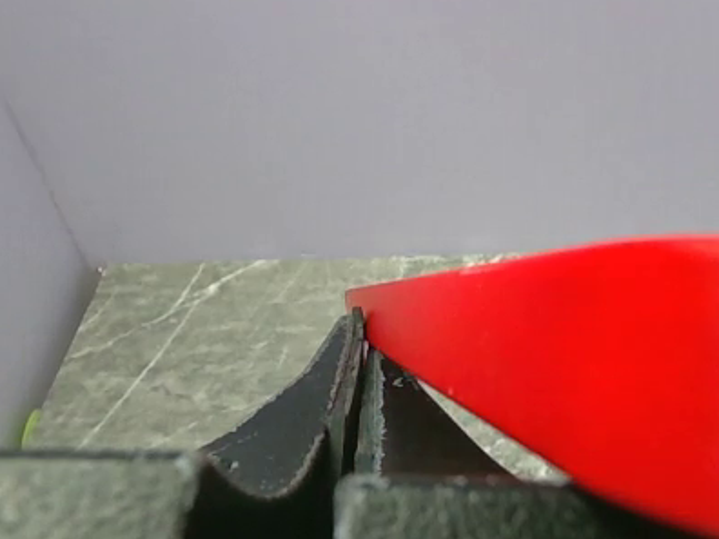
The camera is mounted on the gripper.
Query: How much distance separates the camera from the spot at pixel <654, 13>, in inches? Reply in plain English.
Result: From the look of it, the spot at pixel <654, 13> is 22.4 inches from the camera.
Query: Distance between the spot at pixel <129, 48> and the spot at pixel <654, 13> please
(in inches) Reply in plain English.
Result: Measured in 3D, the distance from the spot at pixel <129, 48> to the spot at pixel <654, 13> is 17.9 inches.
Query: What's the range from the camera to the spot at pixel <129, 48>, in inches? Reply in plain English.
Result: From where the picture was taken, the spot at pixel <129, 48> is about 25.2 inches away.
